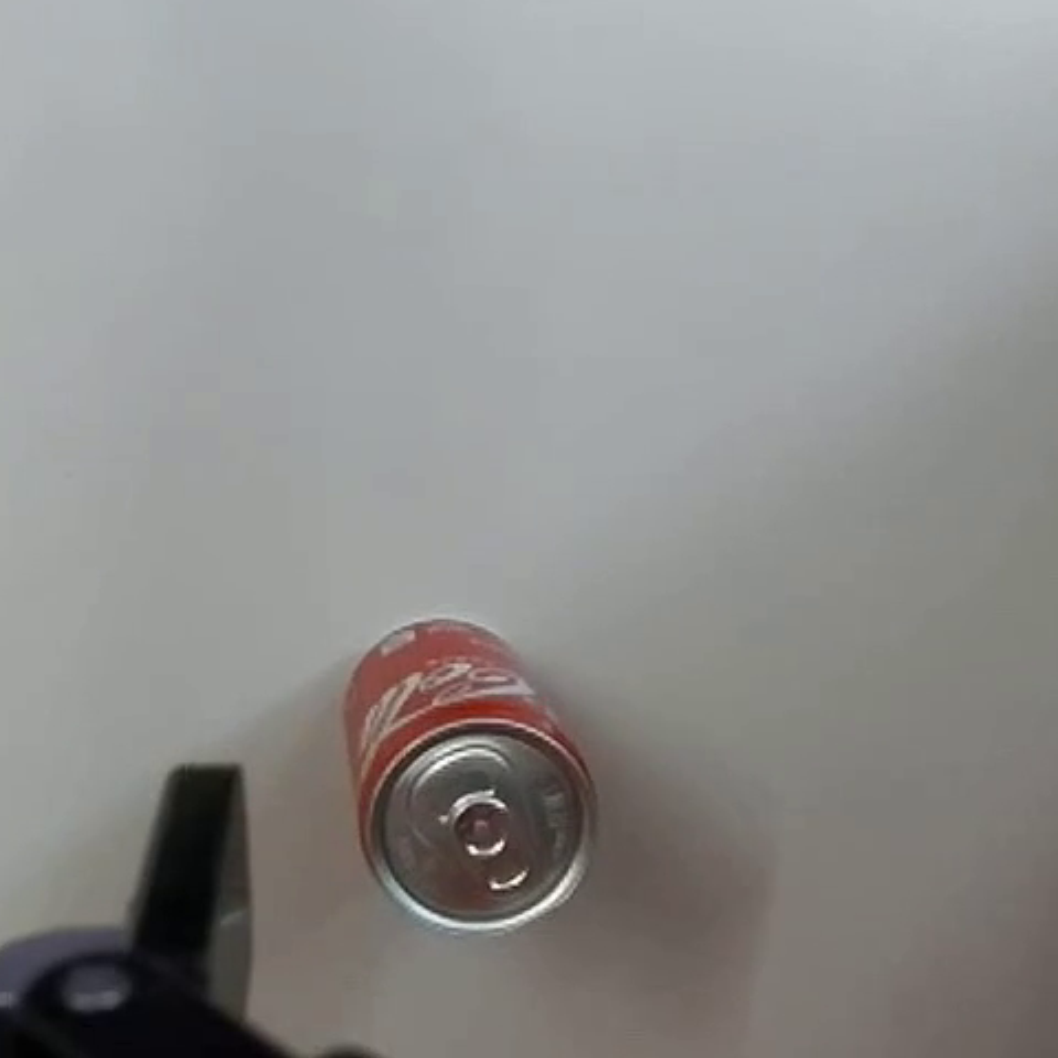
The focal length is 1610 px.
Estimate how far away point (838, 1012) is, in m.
0.512
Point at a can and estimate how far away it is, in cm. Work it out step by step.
Position in the image: (474, 792)
Edges: (355, 791), (580, 757)
Span in the image = sqrt((580 - 355)^2 + (791 - 757)^2) = 228 px
Actual span ≈ 5.3 cm
Depth = focal length * actual span / span in the image = 1610 * 5.3 / 228 = 37.4 cm
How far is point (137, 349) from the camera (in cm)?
44.6
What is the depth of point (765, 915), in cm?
50.2
